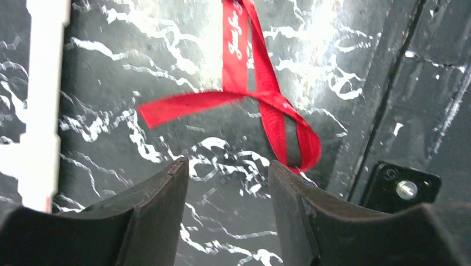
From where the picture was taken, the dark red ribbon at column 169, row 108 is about 26.4 cm away.
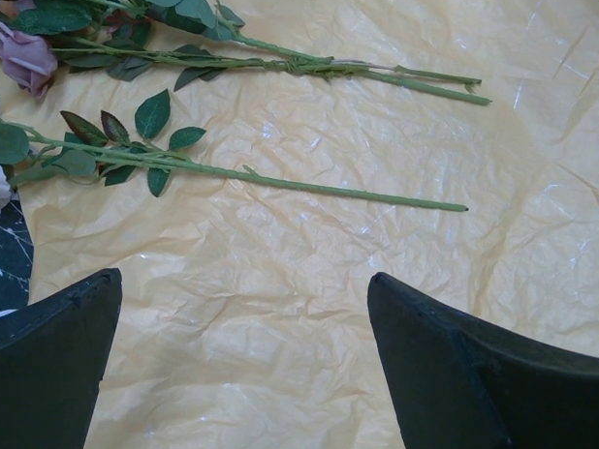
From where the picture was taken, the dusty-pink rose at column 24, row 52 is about 29.6 cm away.
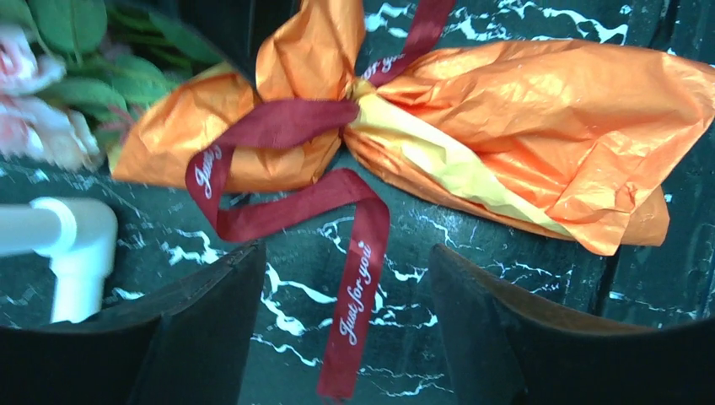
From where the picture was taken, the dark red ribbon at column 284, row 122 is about 18.8 cm away.
